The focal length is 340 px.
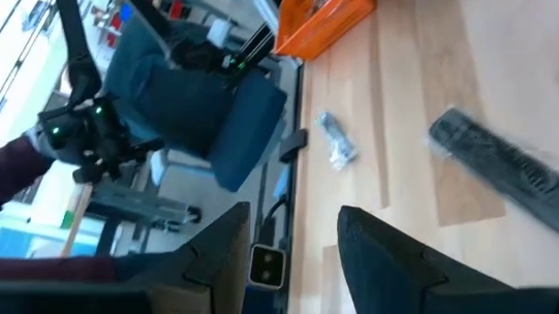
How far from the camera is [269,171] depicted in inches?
87.14

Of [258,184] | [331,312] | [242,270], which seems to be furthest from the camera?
[258,184]

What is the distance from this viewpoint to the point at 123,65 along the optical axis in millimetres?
1451

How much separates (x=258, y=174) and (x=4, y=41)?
3295mm

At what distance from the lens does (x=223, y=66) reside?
0.731m

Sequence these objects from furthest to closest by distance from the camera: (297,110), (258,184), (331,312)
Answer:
1. (258,184)
2. (297,110)
3. (331,312)

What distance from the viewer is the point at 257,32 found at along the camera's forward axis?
2.303 ft

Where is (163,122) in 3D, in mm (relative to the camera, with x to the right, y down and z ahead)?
(-547, -163, 1560)

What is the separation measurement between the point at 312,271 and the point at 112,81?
1.436 m

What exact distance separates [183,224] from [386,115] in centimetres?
301.1

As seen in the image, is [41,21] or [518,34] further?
[41,21]

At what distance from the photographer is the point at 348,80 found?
416 mm

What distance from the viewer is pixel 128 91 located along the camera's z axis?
148.8cm

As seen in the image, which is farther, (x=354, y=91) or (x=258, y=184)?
(x=258, y=184)

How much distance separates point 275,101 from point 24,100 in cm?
343.8

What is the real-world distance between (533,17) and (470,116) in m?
0.080

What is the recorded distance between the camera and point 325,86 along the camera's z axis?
454mm

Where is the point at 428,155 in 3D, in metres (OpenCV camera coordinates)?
(0.124, -0.001, 0.287)

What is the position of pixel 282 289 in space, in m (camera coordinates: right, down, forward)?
(0.003, 0.150, 0.378)

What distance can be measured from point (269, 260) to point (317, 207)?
0.081m

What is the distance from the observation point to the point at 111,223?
9.465 ft

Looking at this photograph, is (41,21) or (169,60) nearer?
(169,60)

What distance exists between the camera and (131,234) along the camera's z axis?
9.667ft
